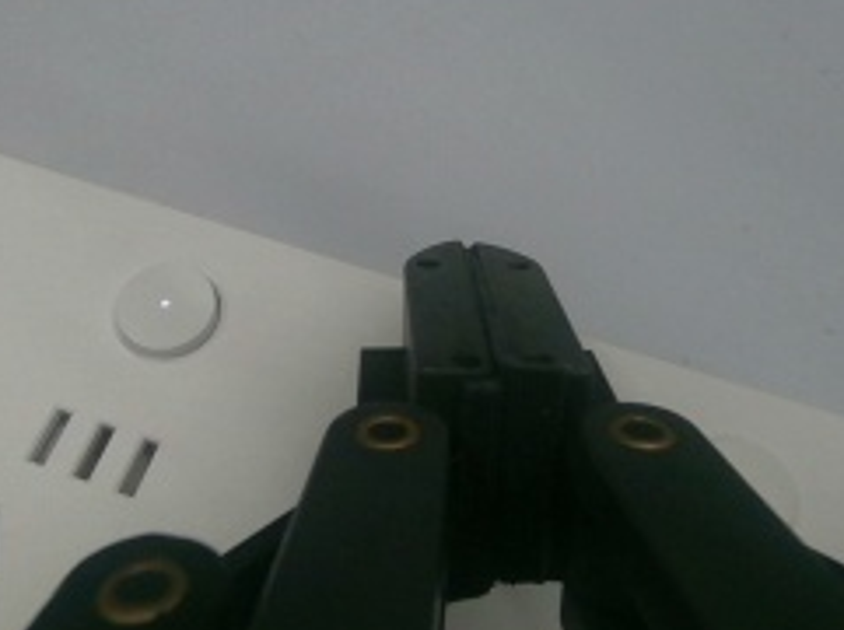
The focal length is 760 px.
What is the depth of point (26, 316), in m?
0.110
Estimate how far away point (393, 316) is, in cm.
11.1
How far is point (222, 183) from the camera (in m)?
0.162
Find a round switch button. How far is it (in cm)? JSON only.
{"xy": [166, 309], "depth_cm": 11.0}
